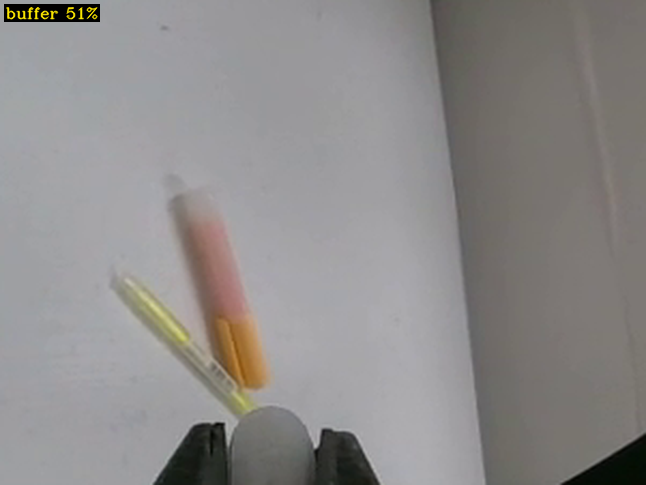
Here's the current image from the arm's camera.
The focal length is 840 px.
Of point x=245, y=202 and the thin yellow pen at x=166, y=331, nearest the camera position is the thin yellow pen at x=166, y=331.
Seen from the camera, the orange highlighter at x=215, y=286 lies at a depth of 47.4 centimeters.
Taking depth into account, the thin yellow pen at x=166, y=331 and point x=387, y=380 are 27.7 centimeters apart.
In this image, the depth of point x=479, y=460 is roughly 82.8 centimeters.
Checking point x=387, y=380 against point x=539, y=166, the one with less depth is point x=387, y=380.
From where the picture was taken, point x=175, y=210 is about 46.4 centimeters away.
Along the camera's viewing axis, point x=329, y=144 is 64.5 centimeters out.
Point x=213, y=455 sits 12.1 centimeters from the camera.
